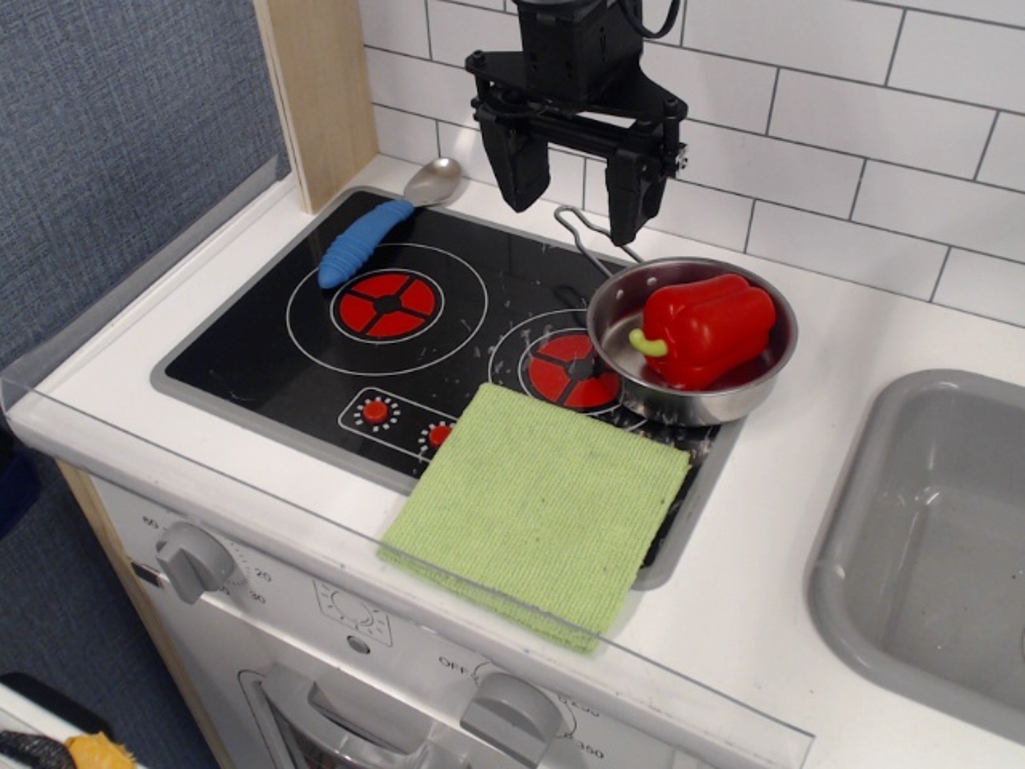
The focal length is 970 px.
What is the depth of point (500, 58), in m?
0.41
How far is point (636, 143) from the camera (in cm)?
38.2
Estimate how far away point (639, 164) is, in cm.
38.0
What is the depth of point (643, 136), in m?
0.38
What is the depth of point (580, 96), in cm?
37.7
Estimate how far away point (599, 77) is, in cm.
38.1
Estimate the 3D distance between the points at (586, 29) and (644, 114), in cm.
3.8
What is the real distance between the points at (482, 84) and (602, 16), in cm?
7.0
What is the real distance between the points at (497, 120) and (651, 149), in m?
0.07
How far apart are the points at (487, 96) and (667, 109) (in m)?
0.09
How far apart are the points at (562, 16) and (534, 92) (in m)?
0.04
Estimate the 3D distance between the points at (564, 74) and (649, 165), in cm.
4.9
